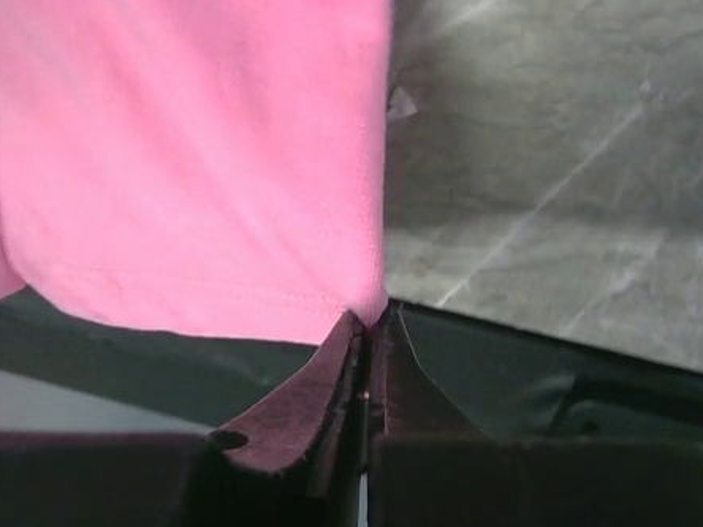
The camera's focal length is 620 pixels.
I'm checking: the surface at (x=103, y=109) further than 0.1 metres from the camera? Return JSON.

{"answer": true}

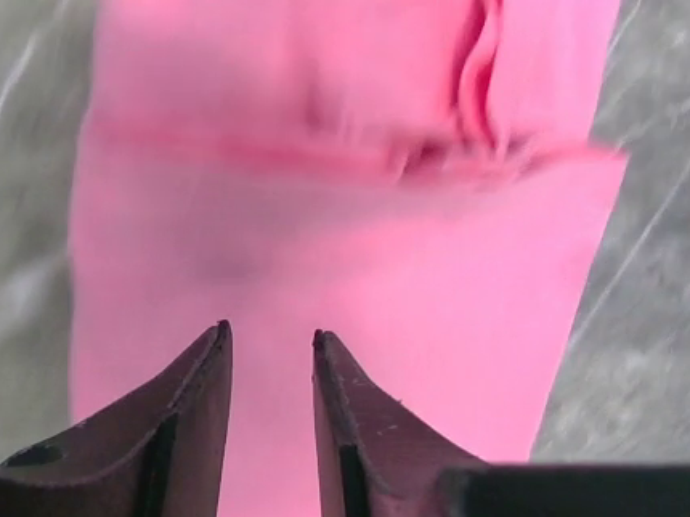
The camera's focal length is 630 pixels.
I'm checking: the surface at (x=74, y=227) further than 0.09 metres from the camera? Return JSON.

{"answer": true}

